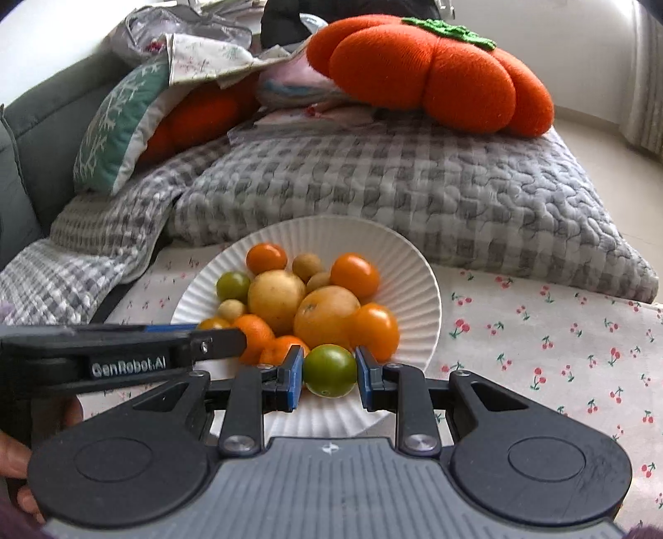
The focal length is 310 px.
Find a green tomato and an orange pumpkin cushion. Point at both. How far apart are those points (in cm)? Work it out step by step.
Green tomato: pixel (330, 367), depth ≈ 12.6 cm
Orange pumpkin cushion: pixel (388, 62), depth ≈ 26.9 cm
Difference in the image plane ≈ 28.1 cm
Depth difference = 26.9 - 12.6 = 14.3 cm
Straight-line distance = √(difference in the image plane² + depth difference²) = √(28.1² + 14.3²) = 31.5 cm
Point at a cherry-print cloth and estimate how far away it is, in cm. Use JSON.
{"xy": [585, 354], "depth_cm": 18.1}
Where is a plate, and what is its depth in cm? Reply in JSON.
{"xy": [408, 285], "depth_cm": 22.2}
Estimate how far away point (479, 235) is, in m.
0.248
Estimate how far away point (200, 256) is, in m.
0.357
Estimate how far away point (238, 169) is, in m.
0.352
